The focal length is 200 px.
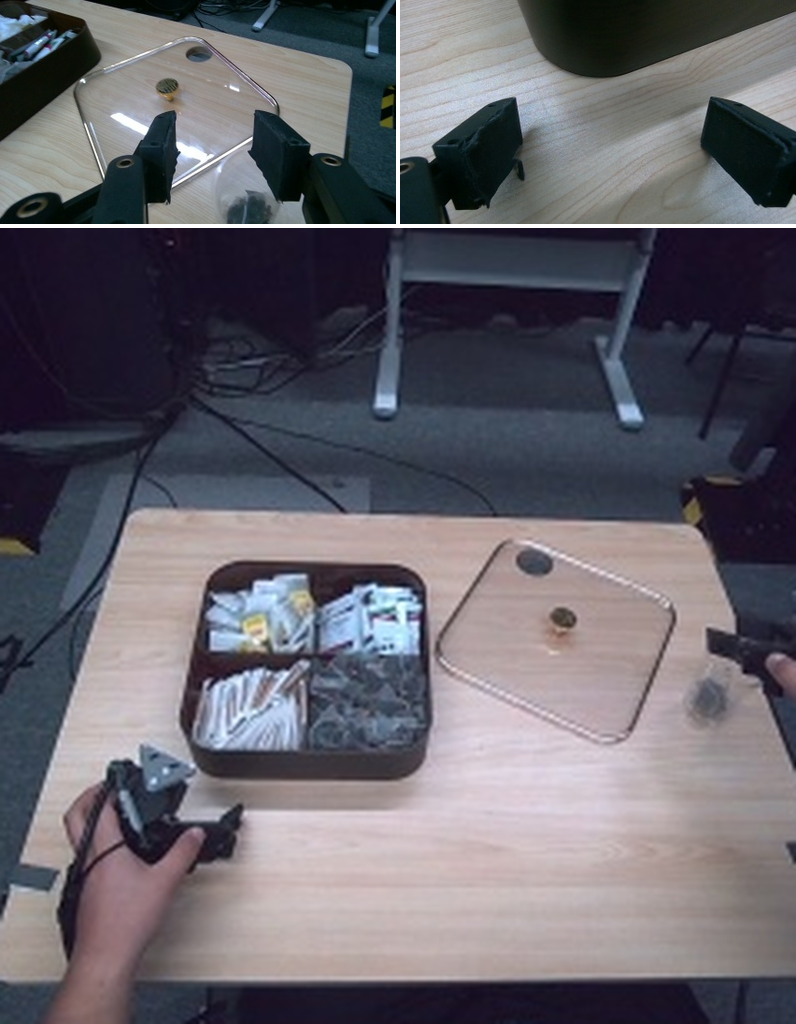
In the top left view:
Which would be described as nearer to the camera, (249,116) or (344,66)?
(249,116)

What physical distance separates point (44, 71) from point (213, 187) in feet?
0.947

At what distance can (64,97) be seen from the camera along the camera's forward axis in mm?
324

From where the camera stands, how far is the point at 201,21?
1736 millimetres

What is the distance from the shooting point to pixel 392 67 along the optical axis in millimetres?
1253

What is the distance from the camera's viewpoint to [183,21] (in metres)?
1.745

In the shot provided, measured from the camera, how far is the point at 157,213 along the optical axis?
0.214 meters

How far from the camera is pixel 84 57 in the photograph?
344mm

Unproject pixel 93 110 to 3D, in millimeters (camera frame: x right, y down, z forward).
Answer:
(-157, -2, 304)

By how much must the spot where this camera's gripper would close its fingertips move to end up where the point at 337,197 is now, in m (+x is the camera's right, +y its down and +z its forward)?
(0.028, 0.016, -0.060)

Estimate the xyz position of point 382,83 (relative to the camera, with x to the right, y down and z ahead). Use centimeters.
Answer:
(107.9, -16.6, 117.7)

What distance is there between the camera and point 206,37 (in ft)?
1.350

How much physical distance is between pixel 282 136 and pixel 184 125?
0.211 metres

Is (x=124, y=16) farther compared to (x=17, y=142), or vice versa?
(x=124, y=16)

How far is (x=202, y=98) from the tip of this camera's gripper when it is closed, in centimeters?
19.9

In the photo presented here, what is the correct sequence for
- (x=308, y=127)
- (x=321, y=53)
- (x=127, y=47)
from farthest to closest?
(x=321, y=53), (x=127, y=47), (x=308, y=127)

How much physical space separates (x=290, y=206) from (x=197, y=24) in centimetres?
172.4

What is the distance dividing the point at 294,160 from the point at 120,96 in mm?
297

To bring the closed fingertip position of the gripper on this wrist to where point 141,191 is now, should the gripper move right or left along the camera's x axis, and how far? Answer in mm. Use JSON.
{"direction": "left", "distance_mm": 24}

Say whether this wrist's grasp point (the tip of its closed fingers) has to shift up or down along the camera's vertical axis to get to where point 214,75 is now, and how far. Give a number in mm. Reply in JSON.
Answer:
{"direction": "up", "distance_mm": 66}

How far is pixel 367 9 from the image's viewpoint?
1.686 meters

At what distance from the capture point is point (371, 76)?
1.214m

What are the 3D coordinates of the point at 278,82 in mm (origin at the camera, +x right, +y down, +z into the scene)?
(129, -47, 325)

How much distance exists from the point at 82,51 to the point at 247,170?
0.319 metres

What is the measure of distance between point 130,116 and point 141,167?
0.796ft

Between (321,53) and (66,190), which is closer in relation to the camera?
(66,190)

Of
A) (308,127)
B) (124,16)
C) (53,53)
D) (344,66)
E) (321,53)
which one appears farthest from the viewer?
(321,53)
